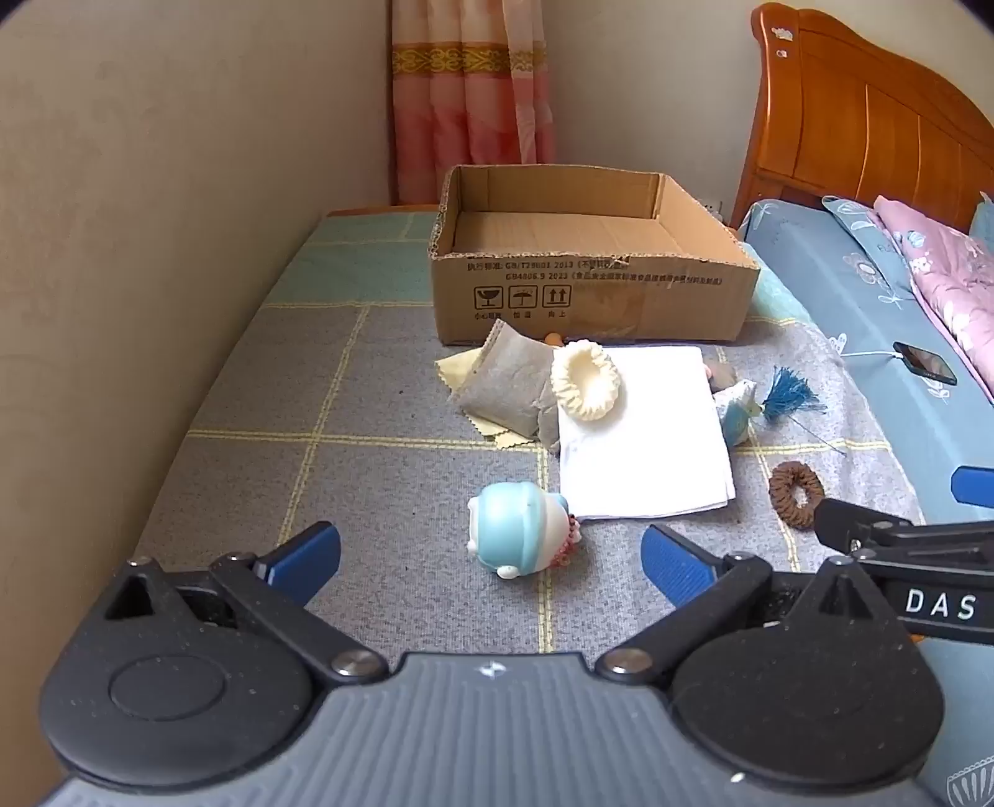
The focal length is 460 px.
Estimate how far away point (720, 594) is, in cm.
7.4
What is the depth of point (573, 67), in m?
0.965
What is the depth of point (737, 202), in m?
1.107
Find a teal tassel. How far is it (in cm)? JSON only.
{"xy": [788, 396], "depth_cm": 31.0}
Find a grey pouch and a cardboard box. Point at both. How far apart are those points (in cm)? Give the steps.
Grey pouch: pixel (505, 385), depth ≈ 28.4 cm
Cardboard box: pixel (615, 275), depth ≈ 30.3 cm
Offset across the image ≈ 11.0 cm
Depth offset = 30.3 − 28.4 = 1.9 cm
Total distance = √(offset across the image² + depth offset²) = √(11.0² + 1.9²) = 11.2 cm
